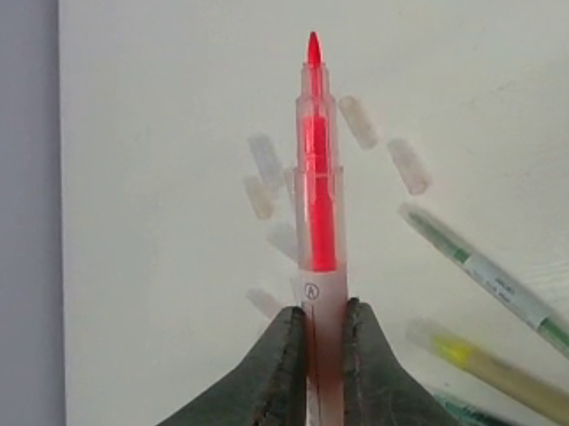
From the camera's viewpoint, the closer of pixel (87, 155) and pixel (354, 155) is pixel (354, 155).
Pixel (224, 43) sits 52 cm from the camera.
The photo places pixel (161, 90) at a depth of 60 cm.
Of pixel (356, 124) and pixel (499, 20), the more distant from the viewpoint is pixel (356, 124).
The distance between the camera and pixel (353, 382) comes out to 10 cm.
Pixel (356, 124) lies at a distance from pixel (499, 20) of about 10 cm.
